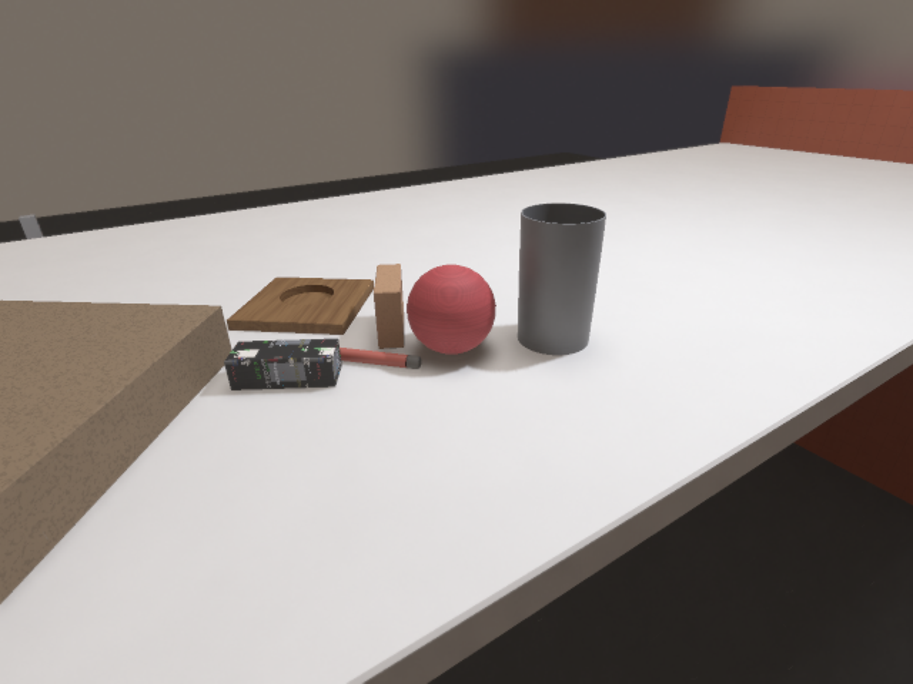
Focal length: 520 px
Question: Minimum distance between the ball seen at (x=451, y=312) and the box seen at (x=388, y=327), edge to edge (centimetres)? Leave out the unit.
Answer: 0.4

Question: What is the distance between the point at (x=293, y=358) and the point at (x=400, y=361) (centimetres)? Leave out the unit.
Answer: 7.4

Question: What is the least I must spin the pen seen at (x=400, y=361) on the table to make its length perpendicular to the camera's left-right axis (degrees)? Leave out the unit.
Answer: 76

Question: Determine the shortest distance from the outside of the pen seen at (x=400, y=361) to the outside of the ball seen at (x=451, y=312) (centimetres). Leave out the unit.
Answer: 1.0

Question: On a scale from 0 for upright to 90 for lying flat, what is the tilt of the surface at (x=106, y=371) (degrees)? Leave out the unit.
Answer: 90

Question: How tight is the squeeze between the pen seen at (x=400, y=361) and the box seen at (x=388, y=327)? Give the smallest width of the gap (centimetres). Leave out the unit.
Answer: 1.6

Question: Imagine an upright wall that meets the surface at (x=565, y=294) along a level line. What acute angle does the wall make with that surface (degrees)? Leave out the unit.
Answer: 1

